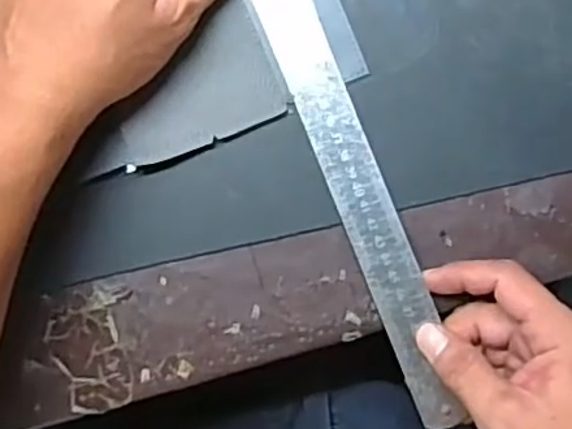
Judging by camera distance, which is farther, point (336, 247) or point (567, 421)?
point (336, 247)

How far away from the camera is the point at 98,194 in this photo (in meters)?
0.41

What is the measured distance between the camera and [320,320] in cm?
40.6

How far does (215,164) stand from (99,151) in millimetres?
59

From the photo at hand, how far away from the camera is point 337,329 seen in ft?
1.33

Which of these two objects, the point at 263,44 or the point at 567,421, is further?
the point at 263,44

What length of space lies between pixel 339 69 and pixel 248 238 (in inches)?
4.01

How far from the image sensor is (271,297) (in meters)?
0.41

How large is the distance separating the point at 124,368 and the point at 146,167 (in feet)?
0.34

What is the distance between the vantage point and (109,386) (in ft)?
1.36

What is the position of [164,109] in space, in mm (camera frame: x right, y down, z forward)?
(-61, -56, 404)

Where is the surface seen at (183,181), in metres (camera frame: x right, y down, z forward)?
(-0.051, -0.019, 0.408)

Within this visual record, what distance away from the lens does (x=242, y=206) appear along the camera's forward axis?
0.41 metres

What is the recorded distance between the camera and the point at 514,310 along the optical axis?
0.36m

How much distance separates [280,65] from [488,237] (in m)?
0.15

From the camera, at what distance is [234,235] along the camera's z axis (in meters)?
0.41

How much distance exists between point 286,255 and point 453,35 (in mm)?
150

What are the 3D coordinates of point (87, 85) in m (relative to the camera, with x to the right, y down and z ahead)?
(-0.088, -0.061, 0.359)

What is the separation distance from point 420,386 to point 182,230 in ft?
0.49

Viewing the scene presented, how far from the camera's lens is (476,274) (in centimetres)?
37.6
